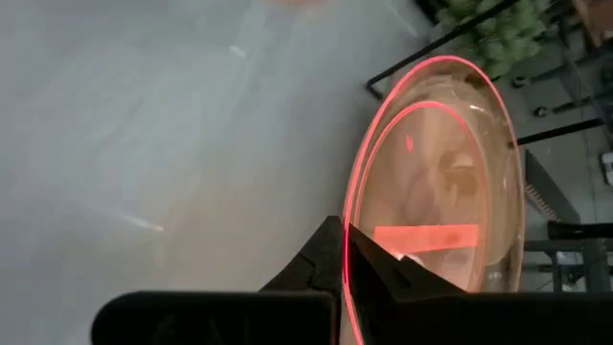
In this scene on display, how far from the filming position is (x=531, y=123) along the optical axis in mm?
3099

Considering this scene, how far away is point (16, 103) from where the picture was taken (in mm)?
183

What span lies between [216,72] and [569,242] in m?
2.832

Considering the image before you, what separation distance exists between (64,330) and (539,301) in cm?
23.2

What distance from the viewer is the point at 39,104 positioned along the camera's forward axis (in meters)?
0.189

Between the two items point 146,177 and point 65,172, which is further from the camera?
point 146,177

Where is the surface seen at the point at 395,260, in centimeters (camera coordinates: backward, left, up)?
(-7.3, -2.0, -2.0)

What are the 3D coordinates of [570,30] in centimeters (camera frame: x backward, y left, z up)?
(-291.6, -248.2, 136.4)

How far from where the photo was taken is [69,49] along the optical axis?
0.204 meters

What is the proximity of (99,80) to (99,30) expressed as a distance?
3.7 centimetres

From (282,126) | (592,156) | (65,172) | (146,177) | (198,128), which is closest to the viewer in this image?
(65,172)

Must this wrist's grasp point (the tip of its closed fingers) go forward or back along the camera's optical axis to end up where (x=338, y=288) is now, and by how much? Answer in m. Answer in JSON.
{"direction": "back", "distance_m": 0.046}

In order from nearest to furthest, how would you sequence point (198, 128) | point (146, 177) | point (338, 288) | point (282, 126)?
point (338, 288), point (146, 177), point (198, 128), point (282, 126)

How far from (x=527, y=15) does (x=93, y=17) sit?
0.473m

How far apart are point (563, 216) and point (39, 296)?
409.8 cm

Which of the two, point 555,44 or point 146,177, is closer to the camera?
point 146,177

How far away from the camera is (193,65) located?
254mm

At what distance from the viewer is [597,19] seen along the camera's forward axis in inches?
93.43

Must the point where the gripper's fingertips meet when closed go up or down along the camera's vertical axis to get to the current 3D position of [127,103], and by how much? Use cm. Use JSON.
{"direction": "up", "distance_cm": 6.9}

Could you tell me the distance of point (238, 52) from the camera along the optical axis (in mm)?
282

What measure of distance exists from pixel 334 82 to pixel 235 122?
13.8cm

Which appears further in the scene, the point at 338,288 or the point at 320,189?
the point at 320,189

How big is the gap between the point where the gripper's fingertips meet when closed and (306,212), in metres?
0.189

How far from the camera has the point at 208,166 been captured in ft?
0.810

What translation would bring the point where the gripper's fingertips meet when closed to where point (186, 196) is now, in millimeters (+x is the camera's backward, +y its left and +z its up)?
(-123, 101, 2)

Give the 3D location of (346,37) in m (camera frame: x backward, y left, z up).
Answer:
(-0.378, -0.047, 0.166)

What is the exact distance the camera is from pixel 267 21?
1.015ft
